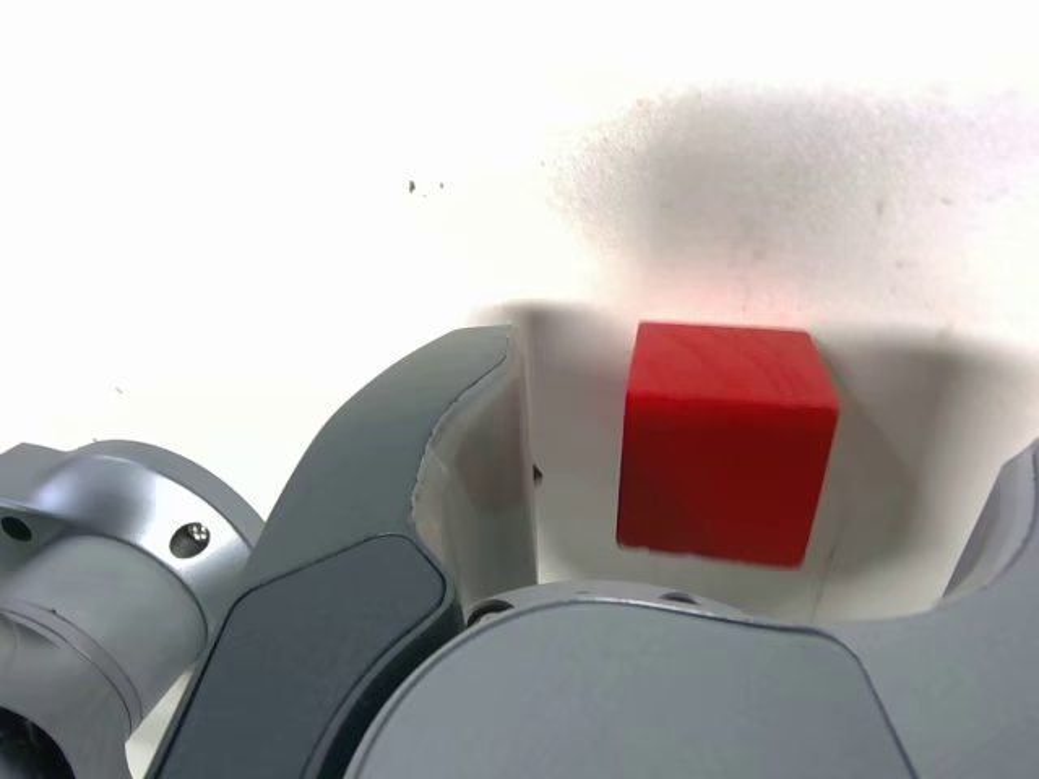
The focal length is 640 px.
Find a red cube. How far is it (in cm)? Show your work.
Location: (731, 406)
Edge pixels: (623, 427), (828, 453)
Size in the image = √((828 - 623)² + (453 - 427)²) = 207 px
True size ≈ 3.8 cm
Depth = focal length · true size / size in the image = 640 · 3.8 / 207 = 11.7 cm
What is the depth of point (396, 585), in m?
0.07
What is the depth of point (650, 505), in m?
0.13
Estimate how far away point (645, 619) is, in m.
0.06
